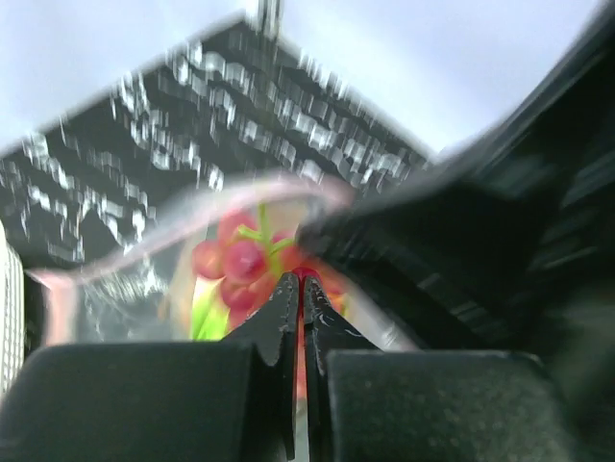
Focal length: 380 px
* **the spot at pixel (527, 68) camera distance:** 44 centimetres
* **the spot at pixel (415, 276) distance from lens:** 11 centimetres
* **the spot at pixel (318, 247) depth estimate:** 14 centimetres
